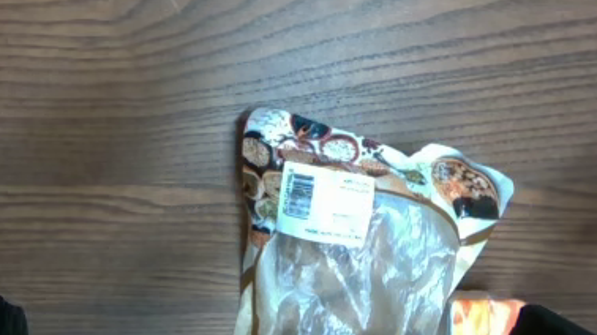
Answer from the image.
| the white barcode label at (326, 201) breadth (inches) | 2 |
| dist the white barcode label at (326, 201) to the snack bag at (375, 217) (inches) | 1 |
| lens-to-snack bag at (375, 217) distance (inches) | 11 |
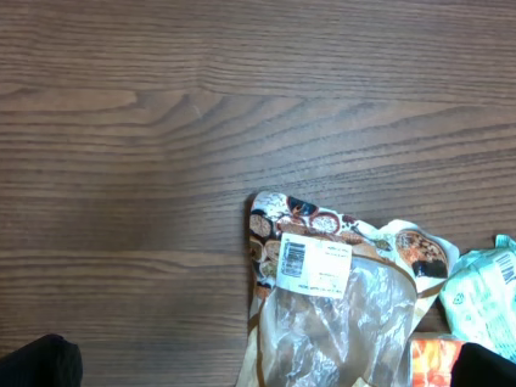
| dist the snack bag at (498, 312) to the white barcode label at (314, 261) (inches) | 7 |
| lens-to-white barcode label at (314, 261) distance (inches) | 11 |
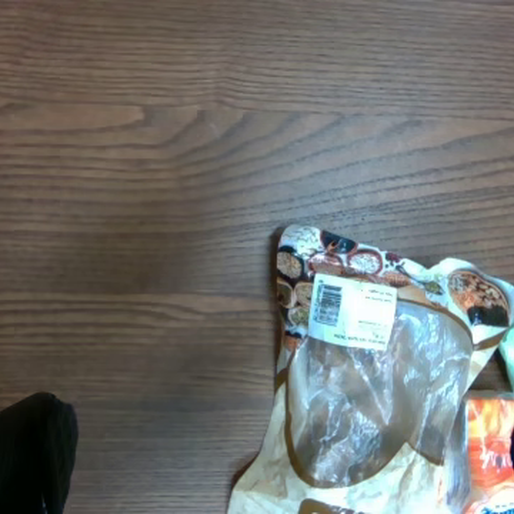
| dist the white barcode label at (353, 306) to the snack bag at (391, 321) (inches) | 1 |
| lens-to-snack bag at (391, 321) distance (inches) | 11 |
